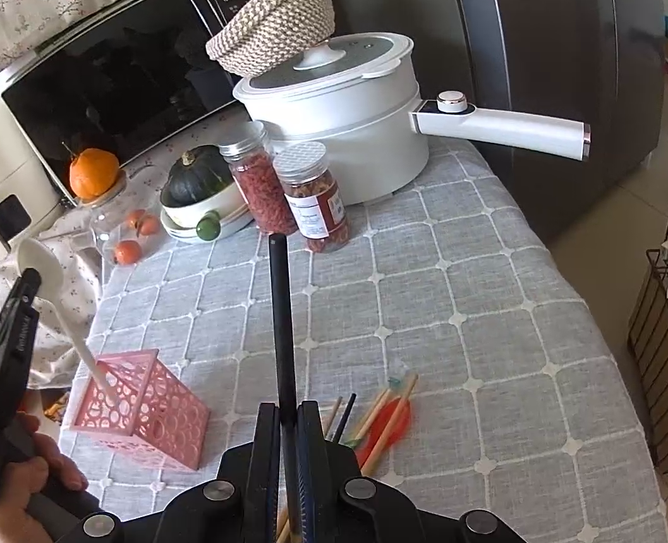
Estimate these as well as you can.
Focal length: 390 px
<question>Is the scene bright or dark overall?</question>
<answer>Bright</answer>
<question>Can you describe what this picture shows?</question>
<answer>A black gripper holds a dark stick over a cloth-covered table with a pink holder, some loose sticks, two jars, small pumpkins and a white pot.</answer>
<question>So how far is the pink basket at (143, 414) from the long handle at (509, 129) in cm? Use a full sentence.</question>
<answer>A string stretched from the pink basket at (143, 414) to the long handle at (509, 129) would measure 44 cm.</answer>
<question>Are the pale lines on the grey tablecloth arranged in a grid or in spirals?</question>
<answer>Grid</answer>
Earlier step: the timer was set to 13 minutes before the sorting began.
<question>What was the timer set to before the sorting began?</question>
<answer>13 minutes</answer>
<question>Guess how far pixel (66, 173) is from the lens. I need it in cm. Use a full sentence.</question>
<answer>Pixel (66, 173) lies at roughly 52 cm from the camera.</answer>
